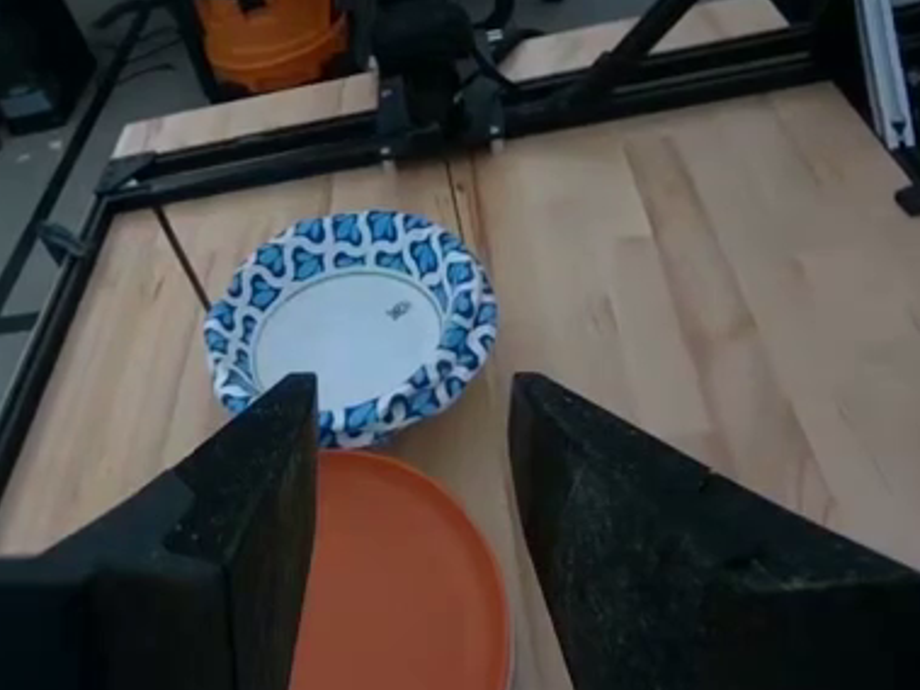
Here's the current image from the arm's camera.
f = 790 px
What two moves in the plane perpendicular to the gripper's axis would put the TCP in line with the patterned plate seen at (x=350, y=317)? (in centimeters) Move 1.5cm left and 15.7cm down.
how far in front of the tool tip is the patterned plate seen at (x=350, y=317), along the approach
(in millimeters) Close to 414mm.
